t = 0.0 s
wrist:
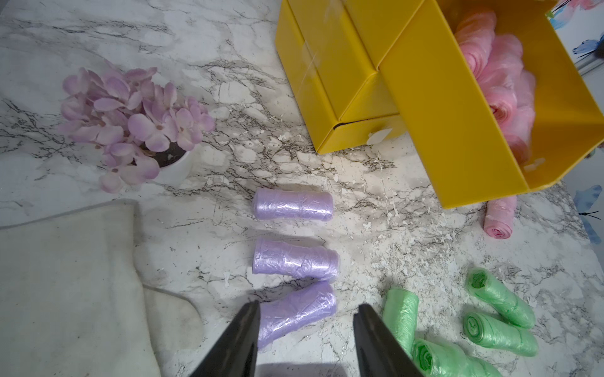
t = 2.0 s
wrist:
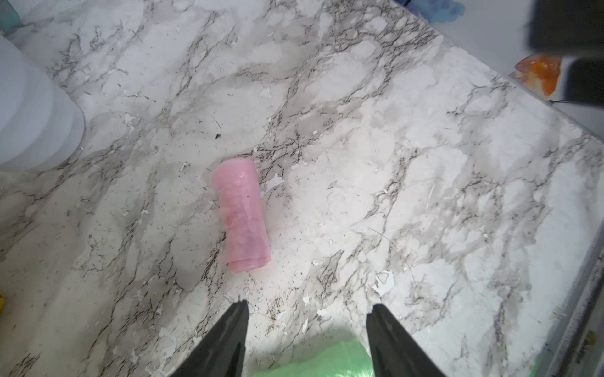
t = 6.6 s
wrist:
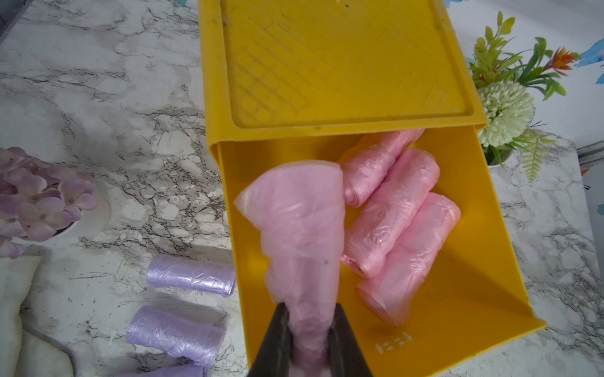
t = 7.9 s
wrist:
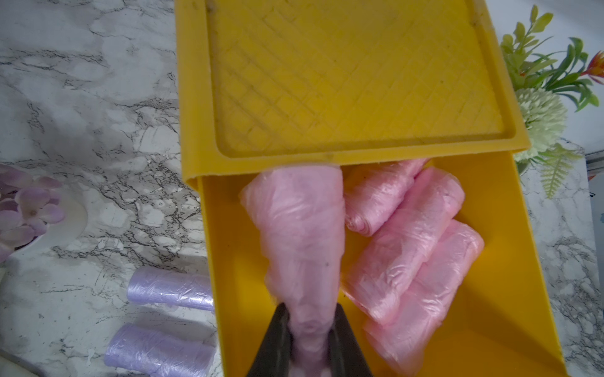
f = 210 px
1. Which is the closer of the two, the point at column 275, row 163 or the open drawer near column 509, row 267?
the point at column 275, row 163
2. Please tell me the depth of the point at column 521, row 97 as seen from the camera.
about 196 millimetres
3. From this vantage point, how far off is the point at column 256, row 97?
about 90 millimetres
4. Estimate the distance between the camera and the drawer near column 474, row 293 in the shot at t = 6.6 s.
about 170 millimetres
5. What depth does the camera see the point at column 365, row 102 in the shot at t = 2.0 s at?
about 264 millimetres
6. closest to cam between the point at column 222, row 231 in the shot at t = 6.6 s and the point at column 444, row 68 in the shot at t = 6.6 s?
the point at column 444, row 68 in the shot at t = 6.6 s
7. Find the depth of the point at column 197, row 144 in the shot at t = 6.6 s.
about 328 millimetres
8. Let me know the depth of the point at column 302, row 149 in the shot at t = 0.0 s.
about 323 millimetres
